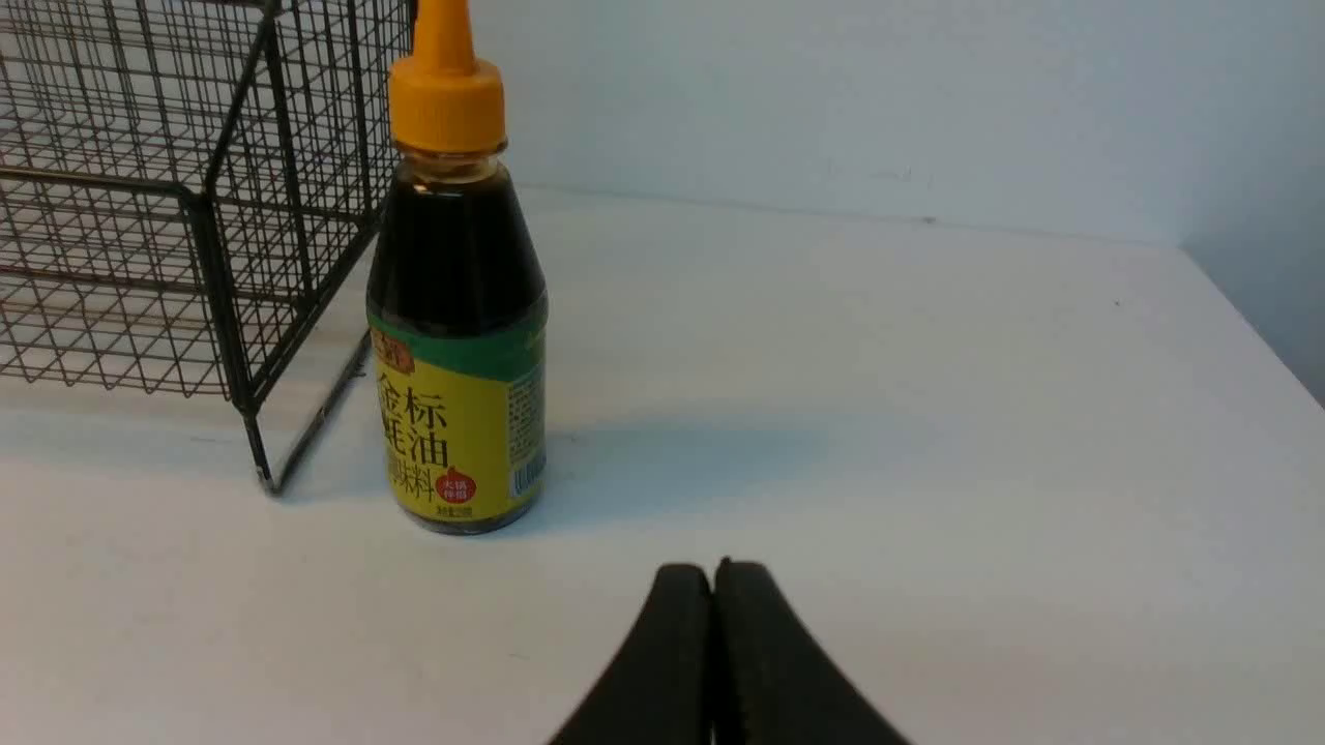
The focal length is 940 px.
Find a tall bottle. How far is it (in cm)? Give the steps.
Pixel: (458, 291)
Edges: (372, 266), (539, 266)
Apparent size = 539 - 372 = 167 px
Actual size ≈ 5.0 cm
Depth = focal length * actual size / apparent size = 940 * 5.0 / 167 = 28.1 cm
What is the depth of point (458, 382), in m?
0.29
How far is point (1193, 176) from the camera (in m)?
0.55
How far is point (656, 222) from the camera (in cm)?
54.9
